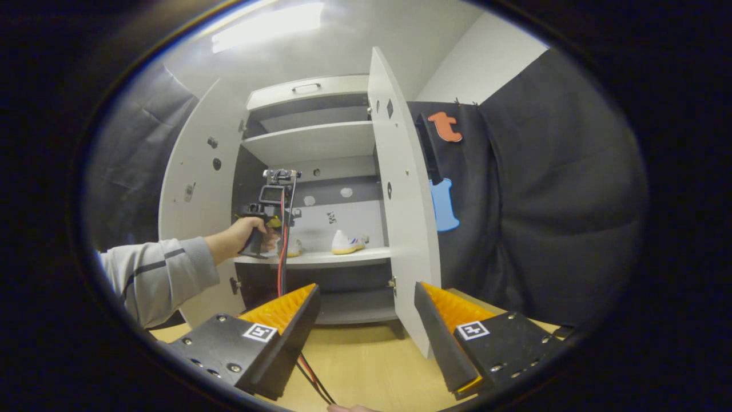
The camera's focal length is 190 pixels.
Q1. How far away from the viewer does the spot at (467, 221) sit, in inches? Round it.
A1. 35 in

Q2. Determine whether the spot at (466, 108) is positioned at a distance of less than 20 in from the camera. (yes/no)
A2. no

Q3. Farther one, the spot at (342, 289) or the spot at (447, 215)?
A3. the spot at (447, 215)

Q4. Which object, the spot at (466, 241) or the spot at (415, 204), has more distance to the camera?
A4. the spot at (466, 241)

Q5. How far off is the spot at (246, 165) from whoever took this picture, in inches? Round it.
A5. 22 in

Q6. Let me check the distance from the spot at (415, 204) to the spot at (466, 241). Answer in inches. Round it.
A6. 33 in

